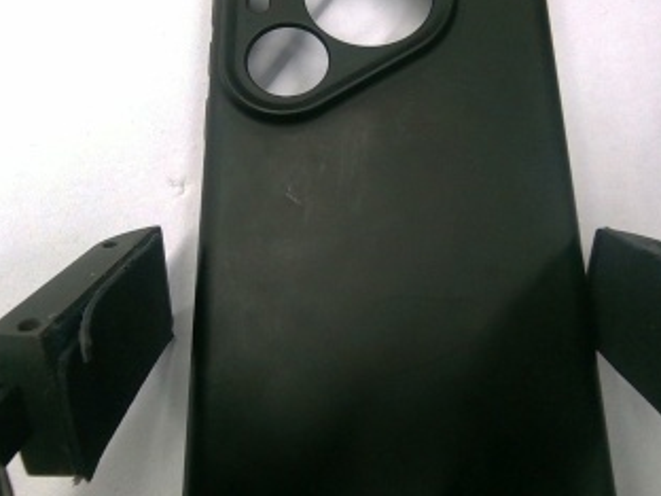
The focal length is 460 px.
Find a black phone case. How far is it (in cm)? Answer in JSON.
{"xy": [397, 374], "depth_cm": 7.9}
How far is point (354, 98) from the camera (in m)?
0.098
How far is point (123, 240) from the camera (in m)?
0.082
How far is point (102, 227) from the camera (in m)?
0.105
